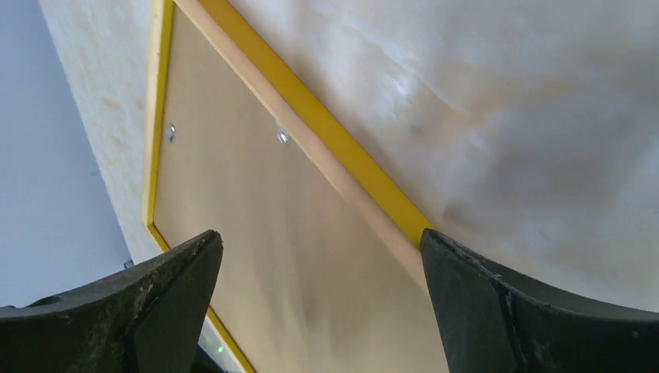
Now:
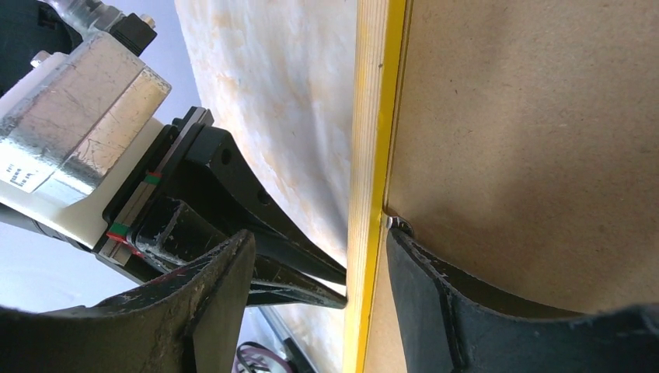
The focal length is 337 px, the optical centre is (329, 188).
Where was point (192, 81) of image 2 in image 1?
[81, 128]
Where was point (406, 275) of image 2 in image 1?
on the gripper
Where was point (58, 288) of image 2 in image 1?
out of view
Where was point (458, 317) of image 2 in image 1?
on the gripper
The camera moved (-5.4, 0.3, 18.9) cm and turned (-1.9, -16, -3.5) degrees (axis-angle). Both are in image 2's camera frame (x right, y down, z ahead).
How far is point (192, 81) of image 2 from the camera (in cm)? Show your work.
Match in image 1: (81, 128)
Lens distortion: small
With the camera's turn undone = (81, 128) rotated by (1.9, 16, 3.5) degrees = (207, 115)
Parallax in y = 115 - 81 = 34 px
Pixels from centre = 115 - 188 = -73 px
Depth = (focal length * move down - pixels from centre * move ahead) / parallax = (337 * 0.3 - (-73) * 18.9) / 34 = (101.1 - (-1379.7)) / 34 = 1480.8 / 34 = 43.6 cm
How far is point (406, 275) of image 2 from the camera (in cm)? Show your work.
Match in image 1: it moves with the camera, so can't triangulate
Depth by eye ≈ 11.5 cm
